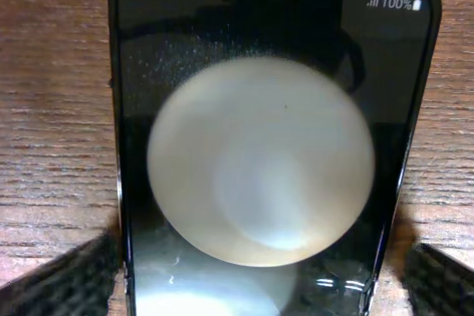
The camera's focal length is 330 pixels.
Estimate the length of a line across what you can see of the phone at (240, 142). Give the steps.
Real size ≈ 7.7 cm
Opposite edges: (116, 142), (410, 142)
Apparent size = 410 - 116 = 294 px
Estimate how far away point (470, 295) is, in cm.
6.9
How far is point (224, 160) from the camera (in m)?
0.082
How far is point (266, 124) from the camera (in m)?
0.080
